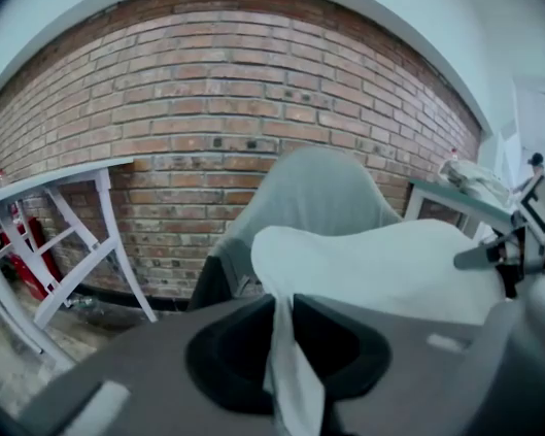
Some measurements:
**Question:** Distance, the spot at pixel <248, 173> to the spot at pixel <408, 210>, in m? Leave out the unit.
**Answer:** 0.835

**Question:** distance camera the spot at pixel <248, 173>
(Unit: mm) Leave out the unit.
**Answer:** 513

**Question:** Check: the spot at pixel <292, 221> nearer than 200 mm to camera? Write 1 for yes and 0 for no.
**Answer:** 0

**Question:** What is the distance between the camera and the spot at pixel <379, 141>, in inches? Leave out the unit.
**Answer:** 21.2

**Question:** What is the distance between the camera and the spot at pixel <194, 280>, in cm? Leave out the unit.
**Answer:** 64.2

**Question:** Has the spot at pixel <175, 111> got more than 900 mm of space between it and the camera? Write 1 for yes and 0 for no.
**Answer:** 0

